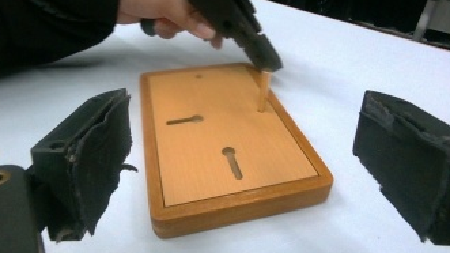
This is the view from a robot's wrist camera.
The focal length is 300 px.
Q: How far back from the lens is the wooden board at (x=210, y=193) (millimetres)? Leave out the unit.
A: 188
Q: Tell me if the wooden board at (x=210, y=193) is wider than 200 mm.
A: No
